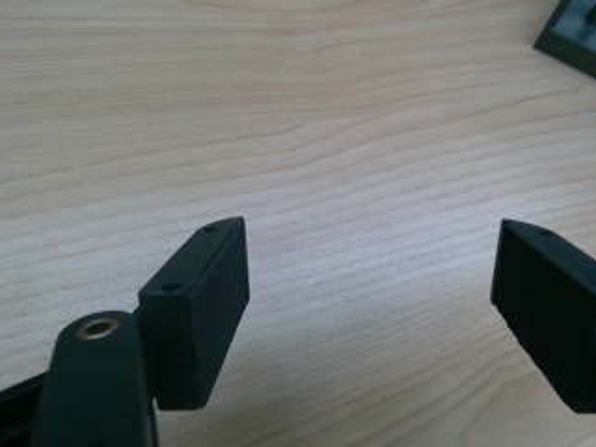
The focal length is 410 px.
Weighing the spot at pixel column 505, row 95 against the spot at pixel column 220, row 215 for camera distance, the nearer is the spot at pixel column 220, row 215.
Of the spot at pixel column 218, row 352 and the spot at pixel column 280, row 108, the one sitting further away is the spot at pixel column 280, row 108.
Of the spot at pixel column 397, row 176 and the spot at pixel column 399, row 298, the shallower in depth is the spot at pixel column 399, row 298.
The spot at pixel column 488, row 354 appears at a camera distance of 12.9 cm.
